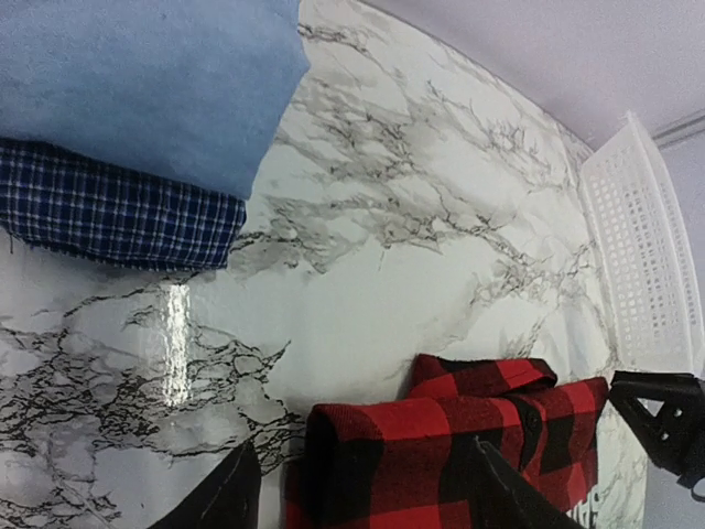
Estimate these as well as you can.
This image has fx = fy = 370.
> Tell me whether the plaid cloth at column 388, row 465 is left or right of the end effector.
Right
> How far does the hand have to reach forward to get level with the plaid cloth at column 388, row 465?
29 mm
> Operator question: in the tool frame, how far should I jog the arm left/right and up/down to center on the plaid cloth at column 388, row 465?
11 mm right / 41 mm down
